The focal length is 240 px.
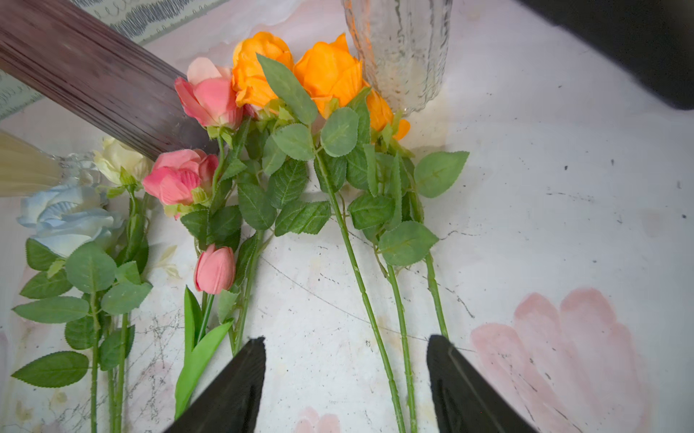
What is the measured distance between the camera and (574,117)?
0.683 ft

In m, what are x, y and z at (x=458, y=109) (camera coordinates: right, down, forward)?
(0.112, -0.093, 0.238)

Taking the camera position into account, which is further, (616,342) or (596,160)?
(596,160)

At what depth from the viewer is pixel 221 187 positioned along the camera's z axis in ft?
0.76

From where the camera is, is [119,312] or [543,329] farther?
[119,312]

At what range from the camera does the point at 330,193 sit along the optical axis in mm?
228

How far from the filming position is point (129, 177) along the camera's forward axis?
0.29 m

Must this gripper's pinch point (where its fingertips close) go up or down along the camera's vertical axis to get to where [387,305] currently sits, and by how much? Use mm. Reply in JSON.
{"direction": "down", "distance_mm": 28}

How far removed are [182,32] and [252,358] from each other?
48.5cm

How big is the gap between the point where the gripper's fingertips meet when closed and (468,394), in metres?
0.04

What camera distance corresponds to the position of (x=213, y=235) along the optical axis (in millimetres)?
244

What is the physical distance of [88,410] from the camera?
0.948 ft

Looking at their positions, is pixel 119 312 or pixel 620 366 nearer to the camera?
pixel 620 366

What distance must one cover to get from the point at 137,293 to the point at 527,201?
428mm

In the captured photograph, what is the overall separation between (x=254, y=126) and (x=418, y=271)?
22.6 cm

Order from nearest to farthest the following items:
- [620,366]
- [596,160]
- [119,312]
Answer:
[620,366], [596,160], [119,312]

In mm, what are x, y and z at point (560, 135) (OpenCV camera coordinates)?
(187, -61, 208)

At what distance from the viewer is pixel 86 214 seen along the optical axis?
280 millimetres

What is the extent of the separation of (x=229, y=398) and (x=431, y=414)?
192mm

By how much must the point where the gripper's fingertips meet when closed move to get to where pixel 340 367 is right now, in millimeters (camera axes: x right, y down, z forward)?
(-3, 82, 125)

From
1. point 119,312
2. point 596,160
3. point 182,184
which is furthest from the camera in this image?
point 119,312

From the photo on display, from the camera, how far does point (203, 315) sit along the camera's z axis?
25.2cm

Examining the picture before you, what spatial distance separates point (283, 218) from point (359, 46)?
15.7 centimetres

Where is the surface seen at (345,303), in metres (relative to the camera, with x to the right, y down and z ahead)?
(0.001, 0.081, 0.231)

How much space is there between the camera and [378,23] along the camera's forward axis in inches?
6.23

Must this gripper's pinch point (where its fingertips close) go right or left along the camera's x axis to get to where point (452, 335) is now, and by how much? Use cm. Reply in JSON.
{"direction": "right", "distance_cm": 8.9}

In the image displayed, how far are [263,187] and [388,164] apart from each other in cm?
14.7
